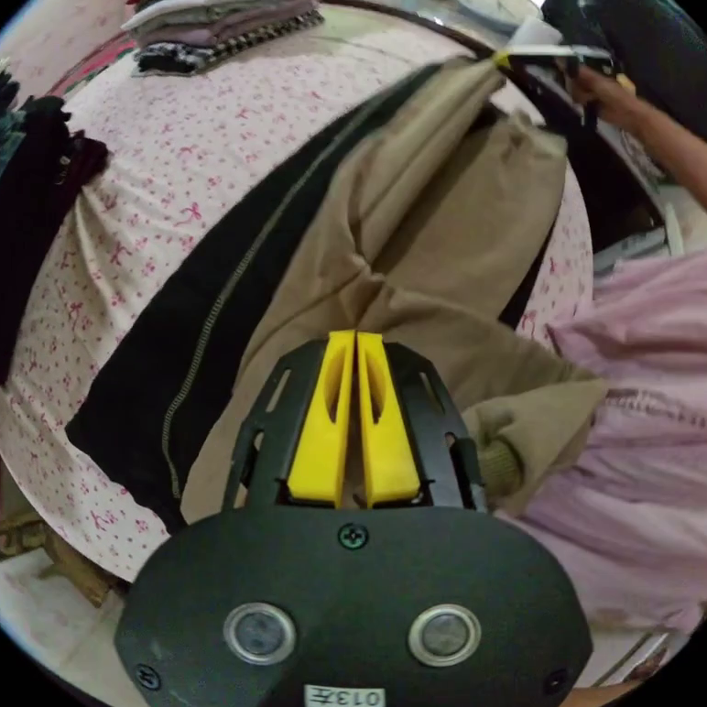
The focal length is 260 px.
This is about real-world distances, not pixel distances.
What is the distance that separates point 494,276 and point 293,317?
23.1 centimetres

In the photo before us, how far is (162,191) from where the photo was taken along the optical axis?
0.890ft

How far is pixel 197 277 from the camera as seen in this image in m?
0.24

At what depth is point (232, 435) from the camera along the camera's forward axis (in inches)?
8.21

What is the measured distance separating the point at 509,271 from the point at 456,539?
31.0 centimetres

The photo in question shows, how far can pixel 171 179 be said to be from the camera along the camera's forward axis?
0.901ft

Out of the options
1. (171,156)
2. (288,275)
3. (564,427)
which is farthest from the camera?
(171,156)

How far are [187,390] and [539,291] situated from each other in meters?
0.47

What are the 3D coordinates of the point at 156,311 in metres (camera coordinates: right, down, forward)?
(-0.215, -0.042, 0.230)

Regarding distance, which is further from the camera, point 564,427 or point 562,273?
point 562,273

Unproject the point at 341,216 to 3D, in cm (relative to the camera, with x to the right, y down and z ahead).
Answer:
(-1.1, -12.2, 21.0)

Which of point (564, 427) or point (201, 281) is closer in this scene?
point (564, 427)

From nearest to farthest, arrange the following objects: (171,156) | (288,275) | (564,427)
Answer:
1. (564,427)
2. (288,275)
3. (171,156)

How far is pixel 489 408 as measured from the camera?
8.16 inches

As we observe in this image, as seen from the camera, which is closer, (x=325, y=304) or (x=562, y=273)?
(x=325, y=304)

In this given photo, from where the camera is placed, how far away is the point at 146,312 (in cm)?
22.9

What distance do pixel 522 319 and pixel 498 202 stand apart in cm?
16.6

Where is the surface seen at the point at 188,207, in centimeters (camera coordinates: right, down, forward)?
(-22.9, -19.6, 27.5)

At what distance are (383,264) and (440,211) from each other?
10.9 cm

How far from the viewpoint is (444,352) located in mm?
256

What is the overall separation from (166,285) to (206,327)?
7.6 centimetres

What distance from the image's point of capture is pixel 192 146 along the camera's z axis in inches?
11.12

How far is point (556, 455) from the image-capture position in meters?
0.14
